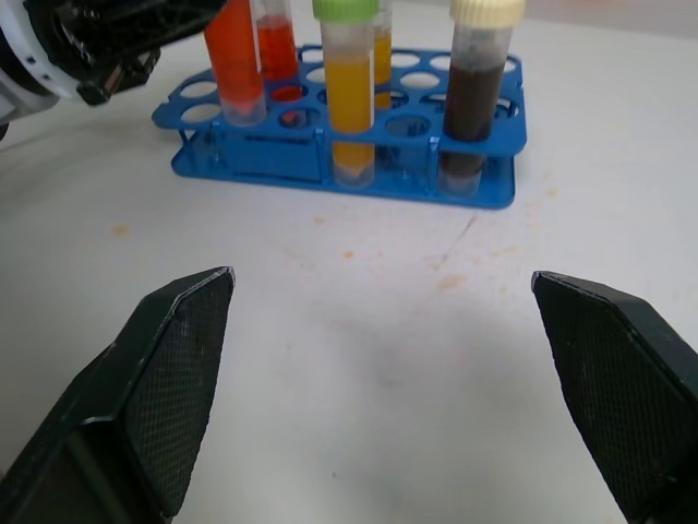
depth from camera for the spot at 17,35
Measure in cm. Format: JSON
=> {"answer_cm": 20}
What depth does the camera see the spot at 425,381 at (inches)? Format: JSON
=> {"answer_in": 8}
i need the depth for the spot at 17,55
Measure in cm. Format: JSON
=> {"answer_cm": 21}
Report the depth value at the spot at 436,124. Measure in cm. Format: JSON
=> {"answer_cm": 26}
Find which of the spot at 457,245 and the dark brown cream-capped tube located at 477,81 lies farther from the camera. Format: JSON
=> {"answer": "spot at 457,245"}
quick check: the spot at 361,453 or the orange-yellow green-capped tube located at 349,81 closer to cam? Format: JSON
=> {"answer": "spot at 361,453"}
